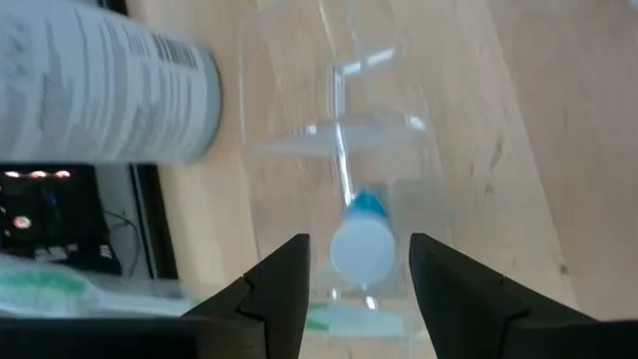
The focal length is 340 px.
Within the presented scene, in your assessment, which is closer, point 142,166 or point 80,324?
point 80,324

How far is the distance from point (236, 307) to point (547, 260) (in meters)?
0.16

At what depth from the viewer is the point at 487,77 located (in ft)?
0.56

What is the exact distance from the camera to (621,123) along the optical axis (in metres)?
0.14

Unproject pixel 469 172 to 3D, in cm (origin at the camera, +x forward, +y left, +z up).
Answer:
(17.8, -7.9, 0.4)

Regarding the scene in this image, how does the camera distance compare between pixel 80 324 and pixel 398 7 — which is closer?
pixel 80 324

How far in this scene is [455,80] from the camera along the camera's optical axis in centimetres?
18.0

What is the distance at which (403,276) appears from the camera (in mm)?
199

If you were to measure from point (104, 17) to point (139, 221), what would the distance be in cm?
17.5

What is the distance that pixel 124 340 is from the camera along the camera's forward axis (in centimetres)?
3.6

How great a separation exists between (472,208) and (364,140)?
0.07 m

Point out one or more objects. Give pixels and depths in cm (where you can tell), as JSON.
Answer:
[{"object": "small clear plastic cup", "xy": [334, 150]}, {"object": "white cap", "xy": [362, 243], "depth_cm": 10.9}]

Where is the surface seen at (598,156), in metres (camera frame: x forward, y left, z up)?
(0.148, -0.124, 0.010)

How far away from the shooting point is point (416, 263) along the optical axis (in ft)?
0.32

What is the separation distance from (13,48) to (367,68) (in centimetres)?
18.1

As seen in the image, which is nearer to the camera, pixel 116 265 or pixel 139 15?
pixel 139 15

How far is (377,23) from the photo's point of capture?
0.666 ft

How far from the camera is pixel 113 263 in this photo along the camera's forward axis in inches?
82.40
